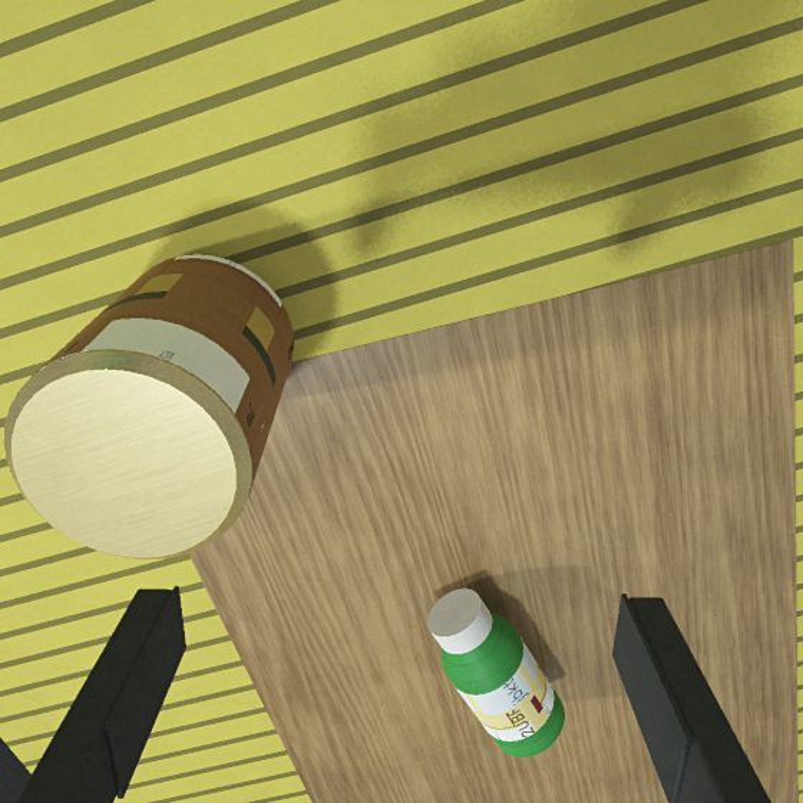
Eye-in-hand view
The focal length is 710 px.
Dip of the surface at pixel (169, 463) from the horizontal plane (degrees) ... 0°
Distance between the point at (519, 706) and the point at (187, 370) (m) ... 0.255 m
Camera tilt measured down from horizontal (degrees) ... 63°
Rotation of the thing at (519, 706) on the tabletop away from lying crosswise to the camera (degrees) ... 61°
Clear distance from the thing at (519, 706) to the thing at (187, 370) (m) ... 0.139 m
